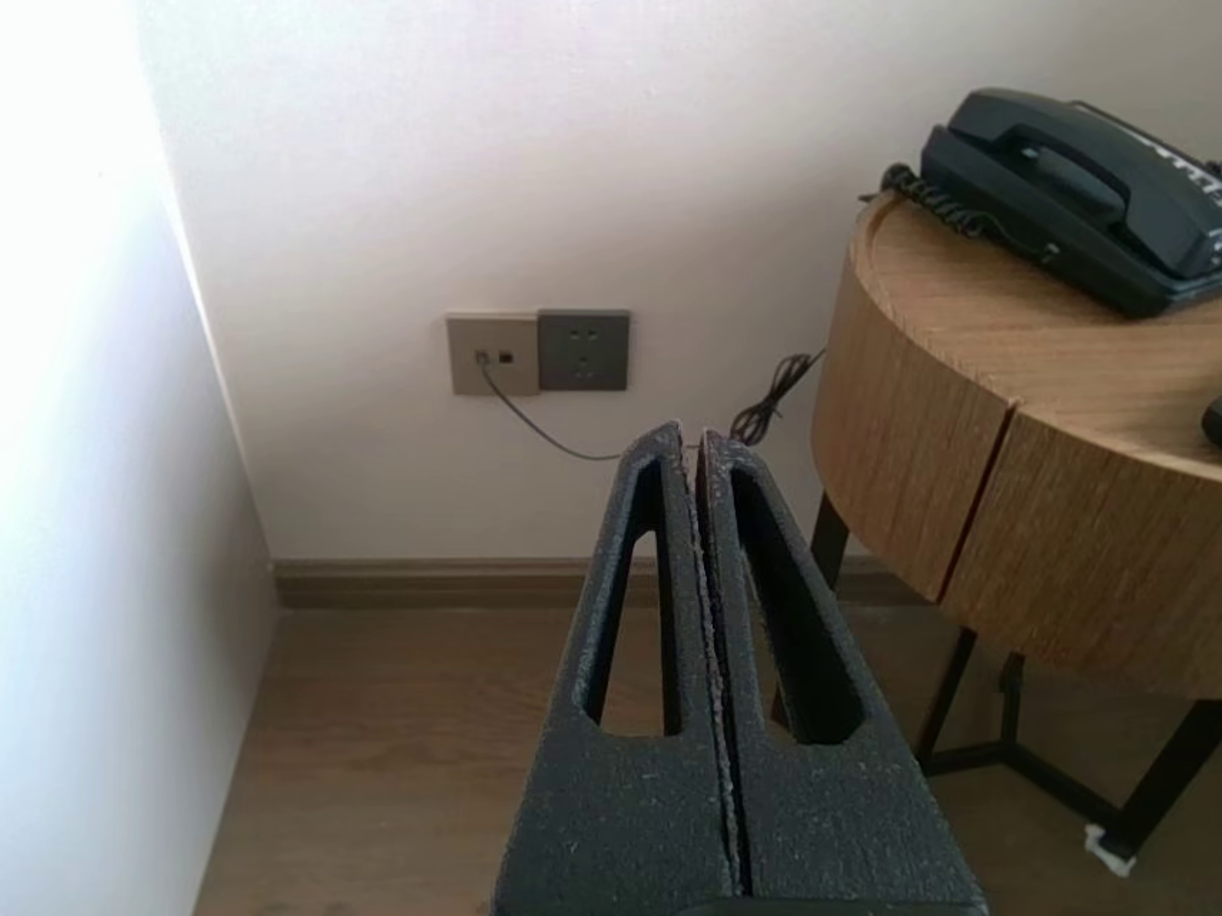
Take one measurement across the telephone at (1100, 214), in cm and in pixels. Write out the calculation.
Real size ≈ 10.4 cm
Edges: (1075, 285), (1131, 127)
Size in the image = √((1131 − 1075)² + (285 − 127)²) = 168 px
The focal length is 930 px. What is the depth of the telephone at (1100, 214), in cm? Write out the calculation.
Distance from the camera = focal length × real size / size in the image = 930 × 10.4 / 168 = 57.6 cm
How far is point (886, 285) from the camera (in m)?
0.599
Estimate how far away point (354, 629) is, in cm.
113.6
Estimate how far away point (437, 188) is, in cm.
82.0
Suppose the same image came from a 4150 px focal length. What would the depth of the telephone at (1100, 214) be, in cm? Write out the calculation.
Distance from the camera = focal length × real size / size in the image = 4150 × 10.4 / 168 = 256.9 cm
